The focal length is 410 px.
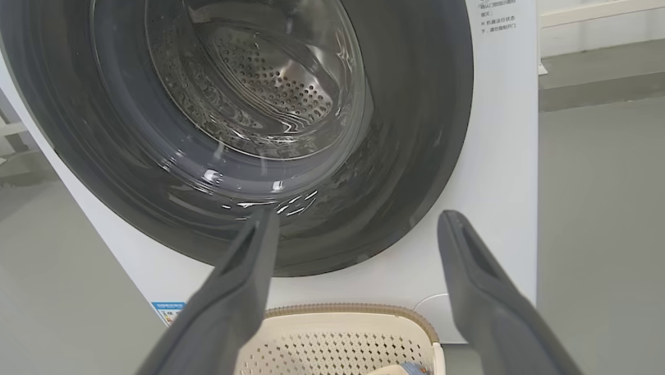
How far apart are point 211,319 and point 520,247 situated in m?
0.466

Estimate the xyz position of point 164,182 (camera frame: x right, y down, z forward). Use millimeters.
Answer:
(-208, -7, 508)

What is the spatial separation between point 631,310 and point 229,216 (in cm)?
59.8

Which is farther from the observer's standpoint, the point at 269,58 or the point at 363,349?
the point at 363,349

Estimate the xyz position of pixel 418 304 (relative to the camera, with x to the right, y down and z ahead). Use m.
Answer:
(0.117, 0.161, 0.557)

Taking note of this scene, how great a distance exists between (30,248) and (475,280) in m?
1.563

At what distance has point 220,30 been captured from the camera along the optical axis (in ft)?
1.448

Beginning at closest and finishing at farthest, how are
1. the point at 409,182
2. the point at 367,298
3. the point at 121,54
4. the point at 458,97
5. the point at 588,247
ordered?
the point at 458,97, the point at 409,182, the point at 121,54, the point at 367,298, the point at 588,247

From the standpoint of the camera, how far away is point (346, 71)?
0.416 m

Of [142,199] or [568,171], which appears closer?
[142,199]

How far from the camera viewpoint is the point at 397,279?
0.539 meters

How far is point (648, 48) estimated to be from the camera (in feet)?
3.861

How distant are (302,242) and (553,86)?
99.2cm

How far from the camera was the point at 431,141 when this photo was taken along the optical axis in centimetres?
36.6

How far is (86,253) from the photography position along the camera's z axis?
3.802 ft

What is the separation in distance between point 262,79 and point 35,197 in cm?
161.7

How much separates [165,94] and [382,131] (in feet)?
0.927

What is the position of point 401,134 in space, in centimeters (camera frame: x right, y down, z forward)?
(6.4, -5.0, 37.8)

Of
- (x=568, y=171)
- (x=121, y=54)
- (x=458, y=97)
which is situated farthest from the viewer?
(x=568, y=171)

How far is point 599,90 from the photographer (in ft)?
3.624

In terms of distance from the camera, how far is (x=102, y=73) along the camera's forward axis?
1.510ft

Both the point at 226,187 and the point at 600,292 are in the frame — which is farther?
the point at 600,292

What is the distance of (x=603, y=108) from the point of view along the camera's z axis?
1.093m
